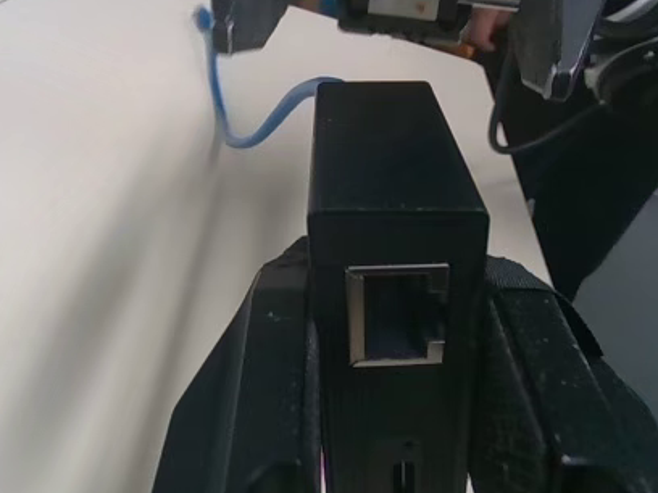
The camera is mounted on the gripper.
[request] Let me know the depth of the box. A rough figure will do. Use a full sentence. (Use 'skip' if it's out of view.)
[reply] Along the camera's viewing axis, the box is 7cm out.
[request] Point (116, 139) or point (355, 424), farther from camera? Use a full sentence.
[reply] Out of point (116, 139) and point (355, 424), the one further from the camera is point (116, 139).
